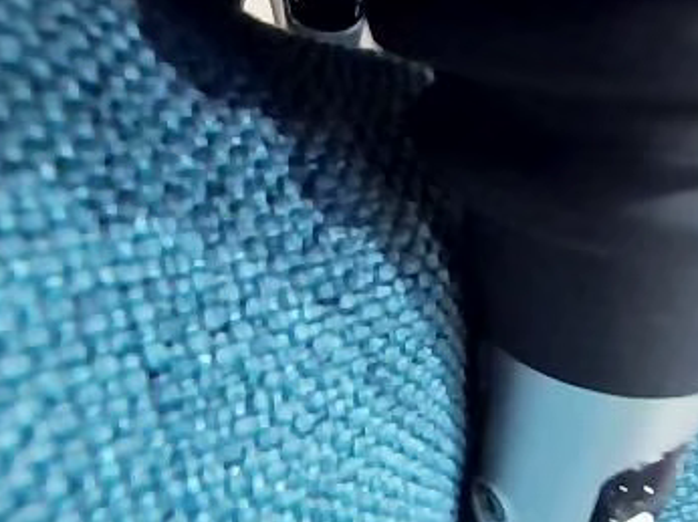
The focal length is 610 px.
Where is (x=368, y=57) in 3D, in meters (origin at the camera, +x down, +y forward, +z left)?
(-0.025, 0.072, -0.002)

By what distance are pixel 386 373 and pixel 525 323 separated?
17mm

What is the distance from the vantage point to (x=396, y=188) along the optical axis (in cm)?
6.8

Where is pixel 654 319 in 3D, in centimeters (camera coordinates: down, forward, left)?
(0.6, 6.8, -3.3)

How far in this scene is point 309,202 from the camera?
0.216ft

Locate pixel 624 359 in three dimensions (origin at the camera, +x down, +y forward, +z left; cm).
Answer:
(1.1, 7.0, -3.1)

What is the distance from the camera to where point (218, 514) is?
0.207 ft

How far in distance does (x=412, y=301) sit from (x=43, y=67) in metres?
0.044

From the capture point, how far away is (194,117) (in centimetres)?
6.3

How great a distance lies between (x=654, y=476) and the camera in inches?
2.98

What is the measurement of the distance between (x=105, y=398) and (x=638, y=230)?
5.3cm

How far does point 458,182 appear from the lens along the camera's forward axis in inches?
2.63

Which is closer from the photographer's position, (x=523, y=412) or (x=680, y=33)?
(x=680, y=33)

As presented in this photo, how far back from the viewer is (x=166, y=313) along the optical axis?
6.1 cm

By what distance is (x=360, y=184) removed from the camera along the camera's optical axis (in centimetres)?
6.7

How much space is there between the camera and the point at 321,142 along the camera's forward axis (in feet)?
0.220

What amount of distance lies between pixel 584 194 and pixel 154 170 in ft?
0.141

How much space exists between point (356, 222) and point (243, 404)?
0.023m

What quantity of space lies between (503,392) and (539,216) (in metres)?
0.021

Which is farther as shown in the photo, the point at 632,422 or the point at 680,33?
the point at 632,422
